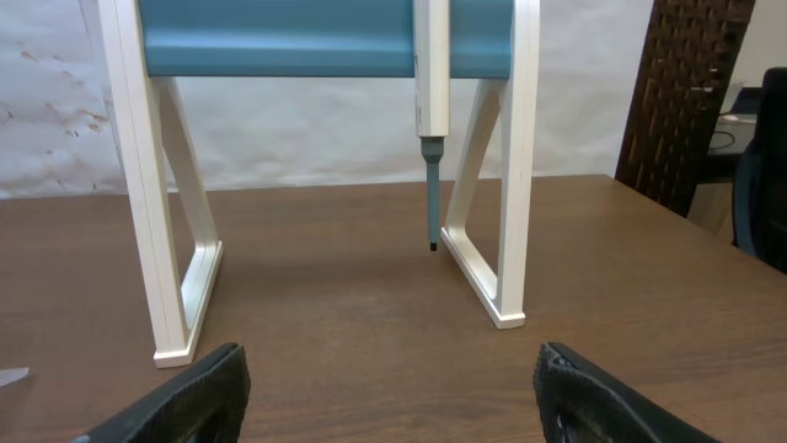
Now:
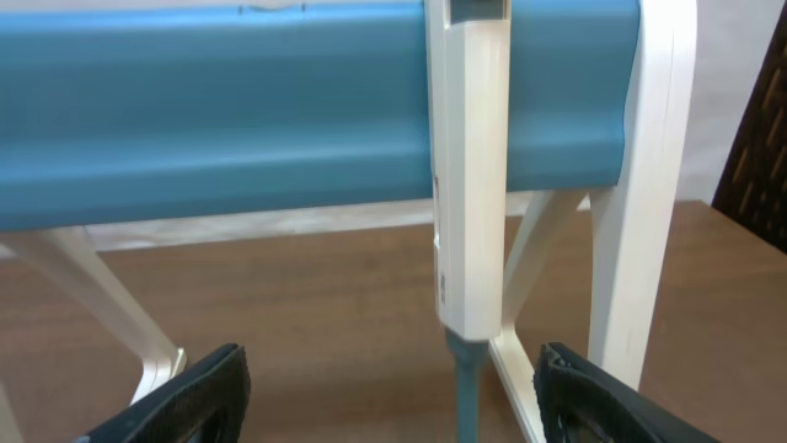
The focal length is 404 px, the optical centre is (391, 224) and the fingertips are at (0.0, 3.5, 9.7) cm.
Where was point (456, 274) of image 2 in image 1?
[426, 101]
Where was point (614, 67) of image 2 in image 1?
[502, 12]
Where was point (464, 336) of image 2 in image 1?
[430, 134]
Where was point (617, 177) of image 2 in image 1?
[508, 75]
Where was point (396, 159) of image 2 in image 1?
[389, 52]
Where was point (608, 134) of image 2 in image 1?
[501, 50]
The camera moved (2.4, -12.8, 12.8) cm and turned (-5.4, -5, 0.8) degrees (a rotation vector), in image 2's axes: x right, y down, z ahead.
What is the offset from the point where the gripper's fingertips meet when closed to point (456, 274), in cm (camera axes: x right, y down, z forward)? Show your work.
In image 1: (426, 101)
Lens distortion: small
Corrected for the turn = (426, 101) rotated by (5.4, 5, -0.8) degrees = (462, 56)
Disparity in y = 56 - 274 = -218 px
Pixels from centre = 56 - 224 = -168 px
Depth = (focal length * move down - pixels from centre * move ahead) / disparity = (404 * (-12.8) - (-168) * 12.8) / (-218) = (-5171.2 - (-2150.4)) / (-218) = -3020.8 / (-218) = 13.9 cm
Right of the camera = (x - centre x) * depth / focal length = (456 - 391) * 13.9 / 404 = 2.2 cm
Down from the camera = (y - centre y) * depth / focal length = (274 - 224) * 13.9 / 404 = 1.7 cm
Offset = (right, down, depth) - fingertips = (2.2, 1.7, 13.9) - (0.0, 3.5, 9.7) = (2.2, -1.8, 4.2) cm
If I closed now, would that point be between the fingertips? no
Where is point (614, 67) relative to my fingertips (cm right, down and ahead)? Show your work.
In image 1: (502, 12)
Lens distortion: small
Corrected for the turn = (502, 12) rotated by (5.4, 5, -0.8) degrees = (545, -49)
Disparity in y = -49 - 67 = -116 px
Pixels from centre = -49 - 224 = -273 px
Depth = (focal length * move down - pixels from centre * move ahead) / disparity = (404 * (-12.8) - (-273) * 12.8) / (-116) = (-5171.2 - (-3494.4)) / (-116) = -1676.8 / (-116) = 14.5 cm
Right of the camera = (x - centre x) * depth / focal length = (614 - 391) * 14.5 / 404 = 8.0 cm
Down from the camera = (y - centre y) * depth / focal length = (67 - 224) * 14.5 / 404 = -5.6 cm
Offset = (right, down, depth) - fingertips = (8.0, -5.6, 14.5) - (0.0, 3.5, 9.7) = (8.0, -9.1, 4.8) cm
If I closed now, would that point be between the fingertips? no
